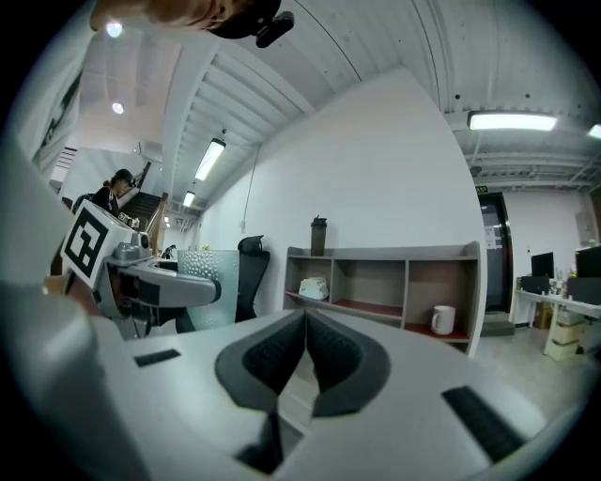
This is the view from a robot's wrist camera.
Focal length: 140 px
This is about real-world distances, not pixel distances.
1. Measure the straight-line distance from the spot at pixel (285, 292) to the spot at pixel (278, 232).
51.3 centimetres
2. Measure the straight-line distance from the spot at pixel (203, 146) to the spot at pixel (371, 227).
266.3 centimetres
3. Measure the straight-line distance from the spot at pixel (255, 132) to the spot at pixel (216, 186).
199.1 centimetres
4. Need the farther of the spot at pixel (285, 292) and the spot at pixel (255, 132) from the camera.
the spot at pixel (255, 132)
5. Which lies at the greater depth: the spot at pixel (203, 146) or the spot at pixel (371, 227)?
the spot at pixel (203, 146)
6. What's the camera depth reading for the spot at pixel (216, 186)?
302.0 centimetres
